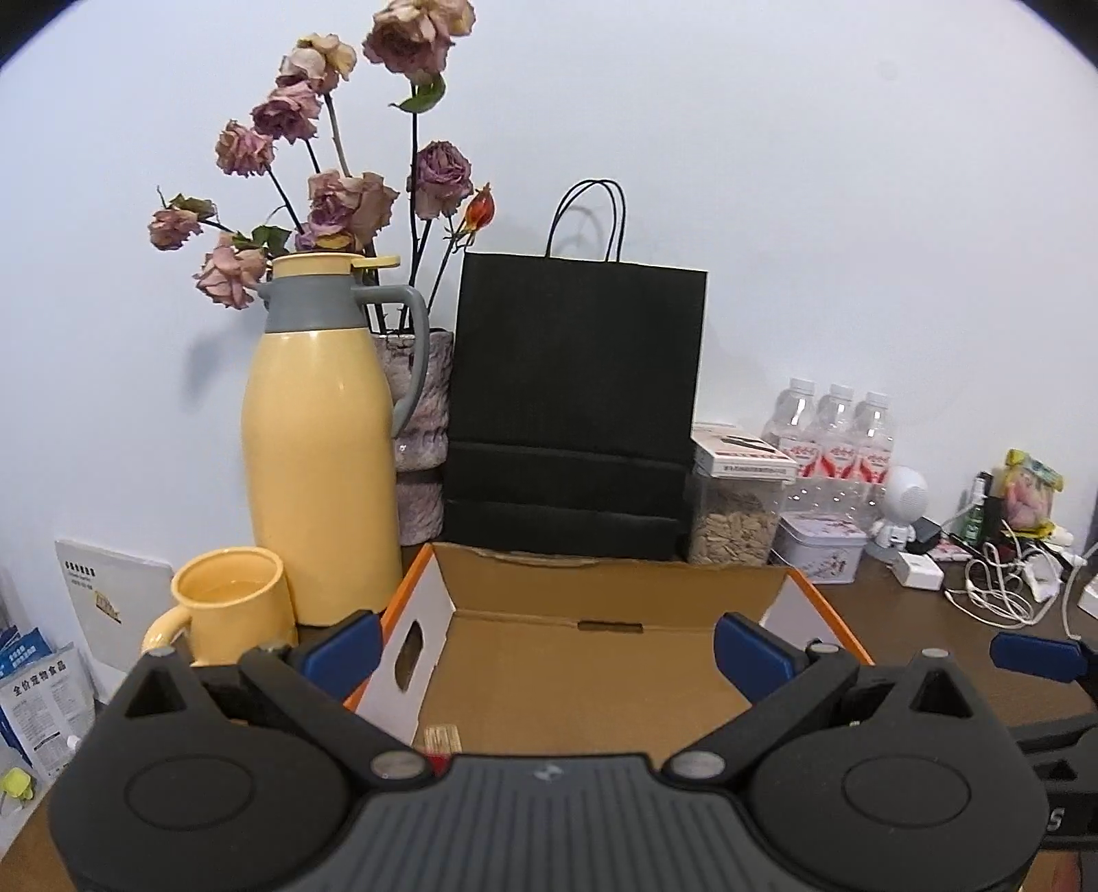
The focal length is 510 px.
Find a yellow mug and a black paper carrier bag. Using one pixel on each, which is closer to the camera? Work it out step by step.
Yellow mug: pixel (234, 605), depth ≈ 30.0 cm
Black paper carrier bag: pixel (574, 382), depth ≈ 51.2 cm
Depths: 30.0 < 51.2
Closer to the camera: yellow mug
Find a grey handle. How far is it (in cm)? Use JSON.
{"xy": [405, 296], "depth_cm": 37.0}
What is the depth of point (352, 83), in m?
0.475
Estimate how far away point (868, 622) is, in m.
0.466
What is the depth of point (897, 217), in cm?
51.3
